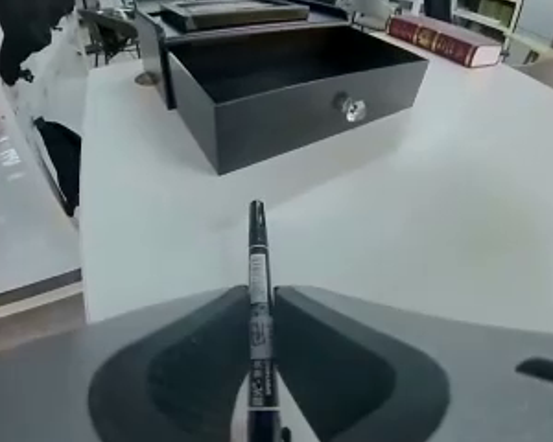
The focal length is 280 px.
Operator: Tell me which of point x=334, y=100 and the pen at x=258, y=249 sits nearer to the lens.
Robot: pen at x=258, y=249
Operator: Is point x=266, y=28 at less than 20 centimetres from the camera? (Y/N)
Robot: N
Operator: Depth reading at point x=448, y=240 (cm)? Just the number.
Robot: 16.7
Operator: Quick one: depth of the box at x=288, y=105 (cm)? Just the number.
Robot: 17.6
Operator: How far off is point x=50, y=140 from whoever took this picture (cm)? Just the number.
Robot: 45.9
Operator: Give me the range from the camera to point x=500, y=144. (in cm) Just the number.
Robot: 24.7
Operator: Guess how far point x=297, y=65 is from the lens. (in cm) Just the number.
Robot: 29.3
